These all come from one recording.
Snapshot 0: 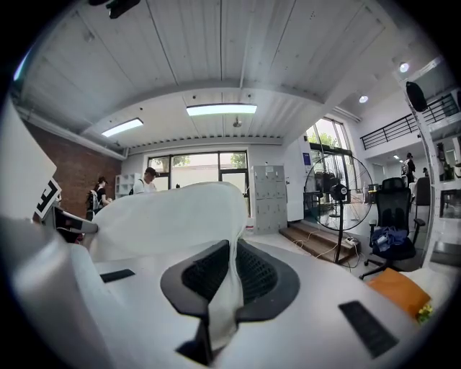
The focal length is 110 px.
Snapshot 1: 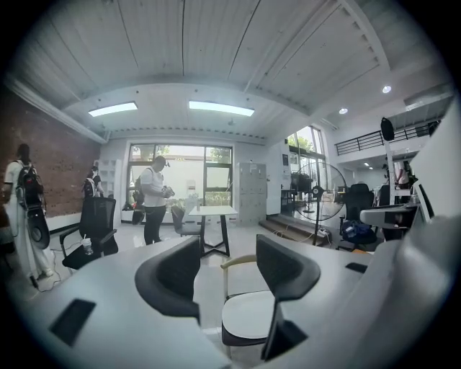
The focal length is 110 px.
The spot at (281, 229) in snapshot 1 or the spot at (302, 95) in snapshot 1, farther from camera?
The spot at (281, 229) in snapshot 1.
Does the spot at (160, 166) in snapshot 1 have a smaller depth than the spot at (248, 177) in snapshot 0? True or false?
True.
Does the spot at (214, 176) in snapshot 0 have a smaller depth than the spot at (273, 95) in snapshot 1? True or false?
False.
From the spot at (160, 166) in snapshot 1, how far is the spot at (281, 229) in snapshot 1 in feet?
11.6 feet.
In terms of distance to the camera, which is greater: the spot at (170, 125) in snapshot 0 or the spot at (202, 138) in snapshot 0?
The spot at (202, 138) in snapshot 0.
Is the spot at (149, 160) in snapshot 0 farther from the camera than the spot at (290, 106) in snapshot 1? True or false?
True.
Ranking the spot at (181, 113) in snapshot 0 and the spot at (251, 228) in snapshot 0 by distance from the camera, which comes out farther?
The spot at (251, 228) in snapshot 0.
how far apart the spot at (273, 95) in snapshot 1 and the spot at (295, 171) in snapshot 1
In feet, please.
15.1 feet.
